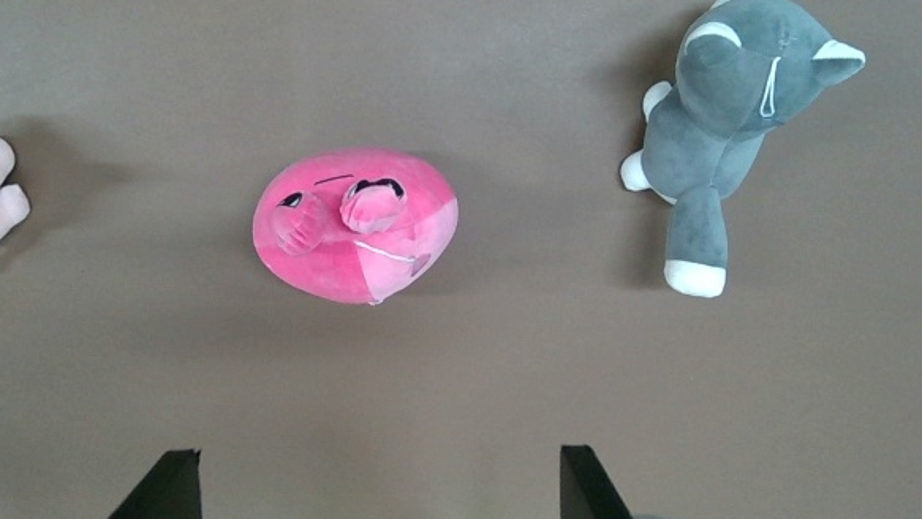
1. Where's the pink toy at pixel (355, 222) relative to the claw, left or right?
left
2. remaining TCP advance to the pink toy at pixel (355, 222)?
~306 mm
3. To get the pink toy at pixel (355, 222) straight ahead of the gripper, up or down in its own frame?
up
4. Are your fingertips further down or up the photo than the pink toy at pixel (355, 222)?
down
